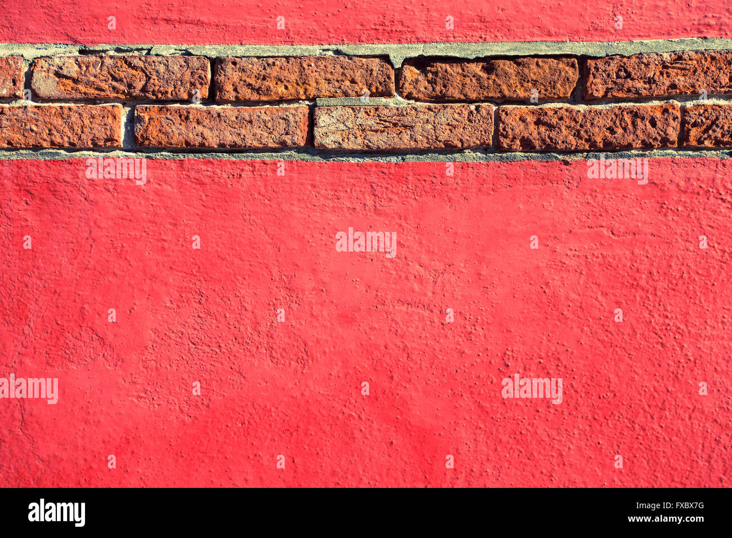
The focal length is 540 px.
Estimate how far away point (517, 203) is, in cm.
70.0
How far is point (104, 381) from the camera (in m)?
0.701
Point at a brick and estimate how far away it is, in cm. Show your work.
Location: (588, 126)
Edge pixels: (498, 129), (678, 125)
Size in pixels = √((678 - 498)² + (129 - 125)²) = 180 px
Physical size ≈ 23.0 cm
Distance = focal length · physical size / size in pixels = 540 · 23.0 / 180 = 69.0 cm
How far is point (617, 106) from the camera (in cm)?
69.3
